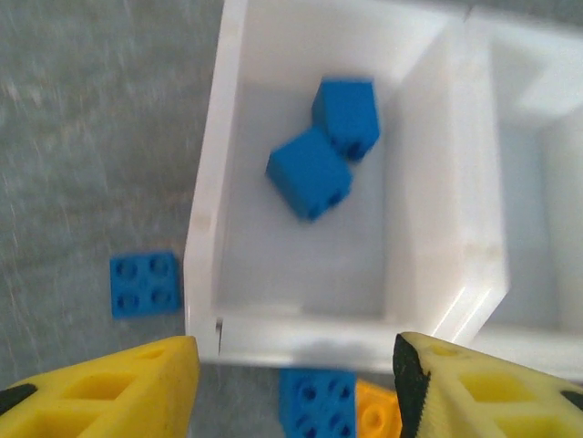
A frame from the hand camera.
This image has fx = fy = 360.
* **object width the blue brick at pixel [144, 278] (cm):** 3.3
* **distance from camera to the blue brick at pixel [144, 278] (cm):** 18.4
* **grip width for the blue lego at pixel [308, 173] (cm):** 4.0
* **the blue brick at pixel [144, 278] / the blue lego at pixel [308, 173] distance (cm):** 10.2
